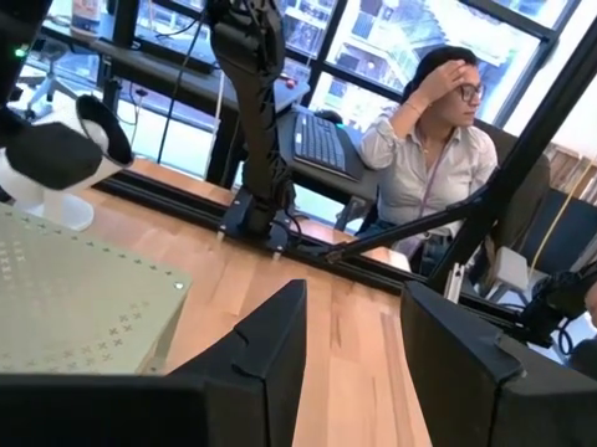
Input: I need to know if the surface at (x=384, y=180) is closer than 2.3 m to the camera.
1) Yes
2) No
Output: 1
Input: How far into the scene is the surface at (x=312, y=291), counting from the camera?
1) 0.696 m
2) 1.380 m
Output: 1
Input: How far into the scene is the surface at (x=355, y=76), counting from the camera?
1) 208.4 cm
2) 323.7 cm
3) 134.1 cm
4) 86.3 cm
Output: 2
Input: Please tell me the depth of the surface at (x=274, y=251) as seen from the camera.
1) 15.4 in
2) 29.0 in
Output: 2
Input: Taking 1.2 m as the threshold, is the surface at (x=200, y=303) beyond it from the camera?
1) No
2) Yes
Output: 1
